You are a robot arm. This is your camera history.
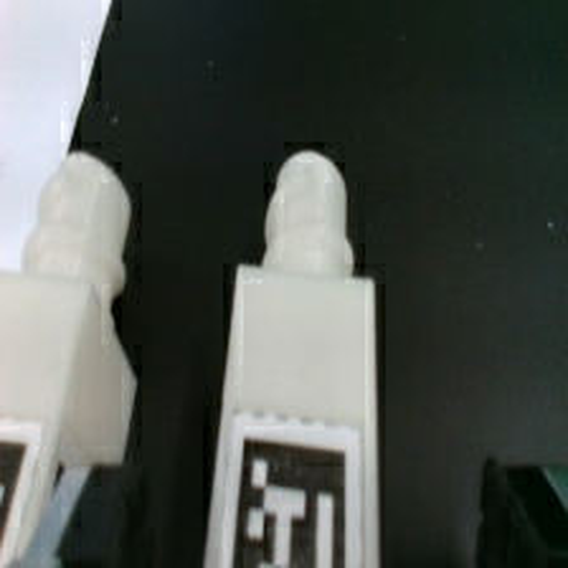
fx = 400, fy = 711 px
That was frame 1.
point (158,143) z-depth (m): 0.143
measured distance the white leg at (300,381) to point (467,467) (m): 0.051
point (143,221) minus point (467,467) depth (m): 0.027
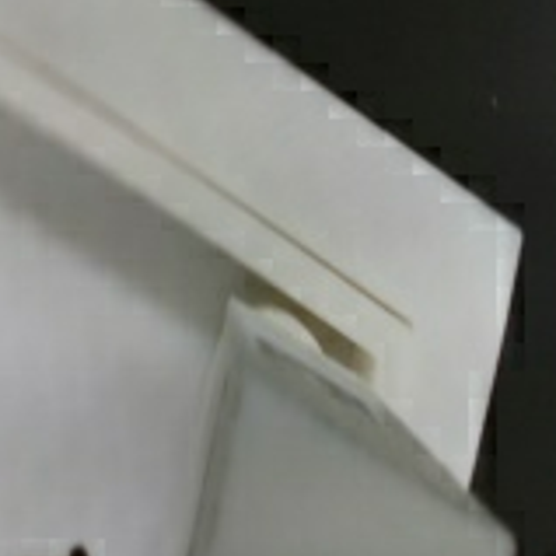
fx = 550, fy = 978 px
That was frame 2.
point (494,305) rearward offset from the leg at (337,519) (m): 0.071
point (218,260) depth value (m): 0.149
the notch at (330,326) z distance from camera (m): 0.128
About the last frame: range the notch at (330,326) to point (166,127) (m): 0.045
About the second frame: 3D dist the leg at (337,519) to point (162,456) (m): 0.101
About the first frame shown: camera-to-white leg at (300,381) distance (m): 0.083
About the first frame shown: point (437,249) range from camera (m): 0.126
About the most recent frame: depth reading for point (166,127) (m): 0.122
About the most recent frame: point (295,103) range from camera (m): 0.123
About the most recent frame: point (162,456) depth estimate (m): 0.149
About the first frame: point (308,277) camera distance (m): 0.091
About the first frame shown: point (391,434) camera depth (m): 0.107
